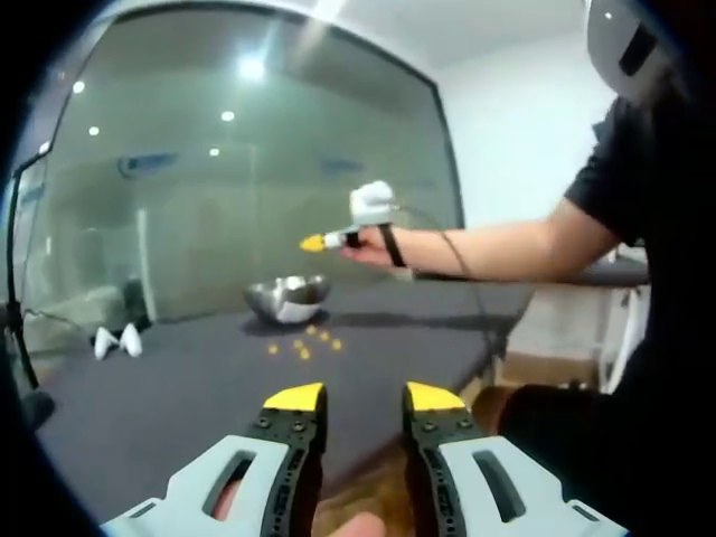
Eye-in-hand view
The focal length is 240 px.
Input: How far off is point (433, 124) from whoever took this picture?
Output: Somewhere near 141.6 centimeters.
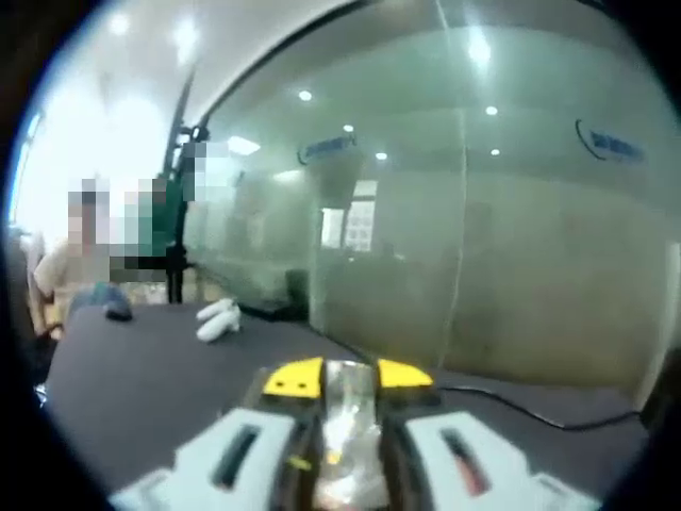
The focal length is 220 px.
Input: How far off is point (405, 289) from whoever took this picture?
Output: Somewhere near 48.8 centimeters.
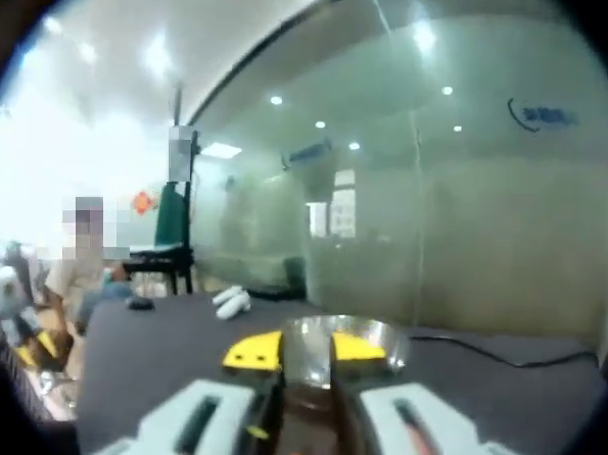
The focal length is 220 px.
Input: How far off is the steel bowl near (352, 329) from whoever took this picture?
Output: Somewhere near 31.8 centimeters.
